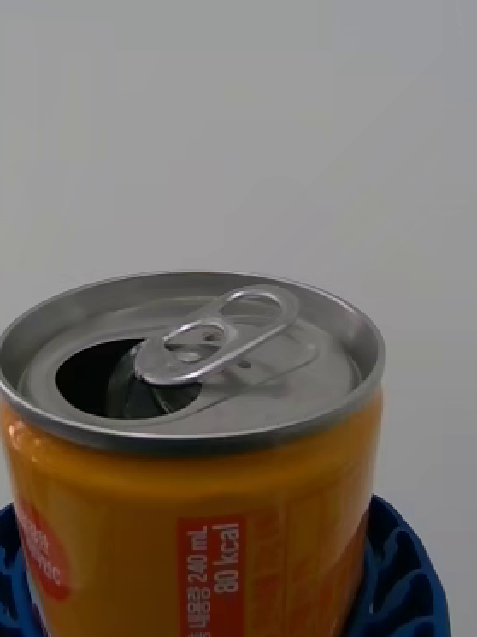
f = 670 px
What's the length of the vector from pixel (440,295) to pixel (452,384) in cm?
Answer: Around 3.6cm
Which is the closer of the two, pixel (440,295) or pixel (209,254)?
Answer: Pixel (440,295)
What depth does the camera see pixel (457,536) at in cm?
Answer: Around 27.7cm
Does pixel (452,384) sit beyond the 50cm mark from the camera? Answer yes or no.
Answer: No
